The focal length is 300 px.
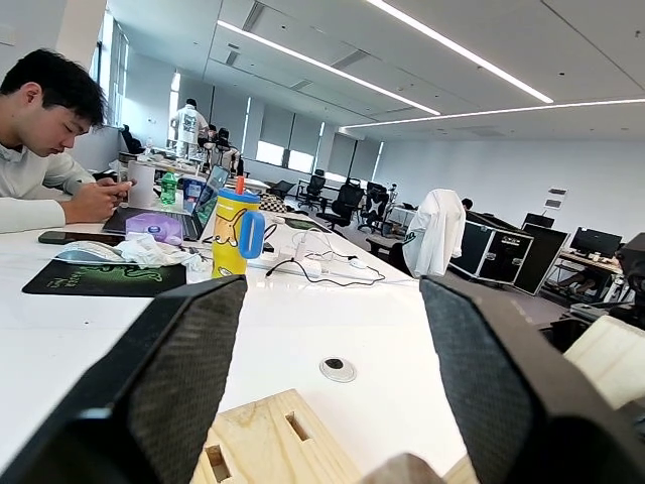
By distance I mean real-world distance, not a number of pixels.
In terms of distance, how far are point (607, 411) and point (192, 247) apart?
88.5 cm

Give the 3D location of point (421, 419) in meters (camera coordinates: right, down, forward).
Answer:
(0.123, 0.206, 0.406)

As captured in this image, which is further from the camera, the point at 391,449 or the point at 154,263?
the point at 154,263

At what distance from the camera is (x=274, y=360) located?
454 millimetres

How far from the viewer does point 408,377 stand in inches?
19.35

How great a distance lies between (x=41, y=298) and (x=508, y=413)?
0.64 m

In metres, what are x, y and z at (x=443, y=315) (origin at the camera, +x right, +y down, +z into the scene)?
(0.031, 0.014, 0.082)

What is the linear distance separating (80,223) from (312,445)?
0.91 metres

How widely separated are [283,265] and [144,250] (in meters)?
0.34

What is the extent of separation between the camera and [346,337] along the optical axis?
573 mm

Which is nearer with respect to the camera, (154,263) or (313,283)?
(154,263)

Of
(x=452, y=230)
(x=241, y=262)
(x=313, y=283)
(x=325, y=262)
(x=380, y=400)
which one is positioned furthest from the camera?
(x=452, y=230)

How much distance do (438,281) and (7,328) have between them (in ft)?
1.80

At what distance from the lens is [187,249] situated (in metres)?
0.84

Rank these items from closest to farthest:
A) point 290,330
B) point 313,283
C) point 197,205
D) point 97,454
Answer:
point 97,454 < point 290,330 < point 313,283 < point 197,205

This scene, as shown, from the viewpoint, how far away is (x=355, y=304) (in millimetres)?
746

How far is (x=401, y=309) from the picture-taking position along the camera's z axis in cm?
78.5

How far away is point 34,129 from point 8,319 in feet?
2.29

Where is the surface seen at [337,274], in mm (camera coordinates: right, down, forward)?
(25, 32, 942)

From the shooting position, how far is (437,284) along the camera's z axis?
3.36 inches

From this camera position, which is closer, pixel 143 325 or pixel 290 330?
pixel 143 325

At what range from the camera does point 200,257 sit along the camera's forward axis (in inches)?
29.58

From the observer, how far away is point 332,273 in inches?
37.02
